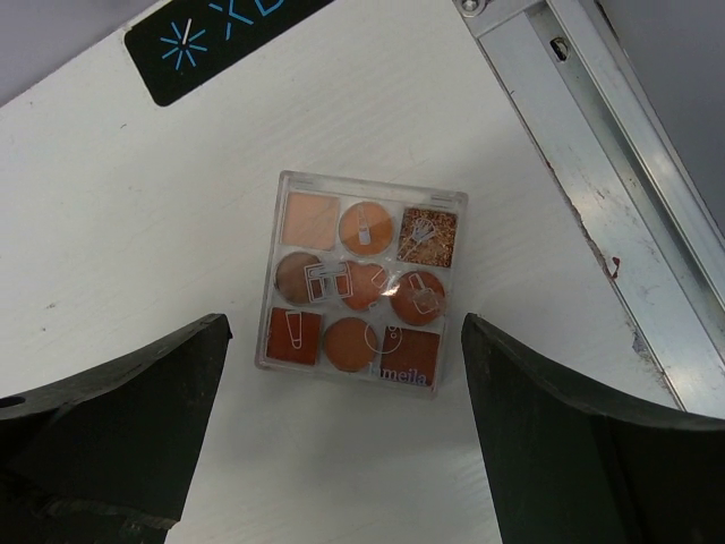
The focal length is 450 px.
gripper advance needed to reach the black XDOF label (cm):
9.5
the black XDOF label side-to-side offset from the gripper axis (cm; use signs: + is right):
-6.1
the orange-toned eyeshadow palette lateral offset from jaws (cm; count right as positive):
0.7
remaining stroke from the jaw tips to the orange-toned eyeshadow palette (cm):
2.5
